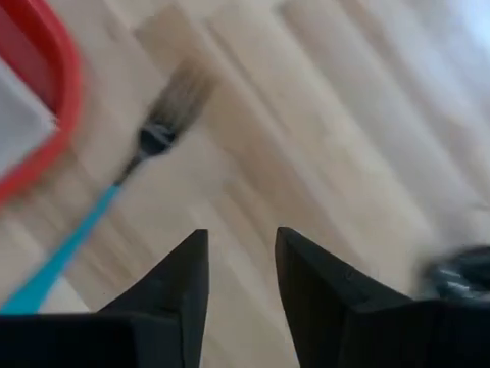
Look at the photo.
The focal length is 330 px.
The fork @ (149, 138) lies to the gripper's left.
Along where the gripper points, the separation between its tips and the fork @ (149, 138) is 4.8 inches.
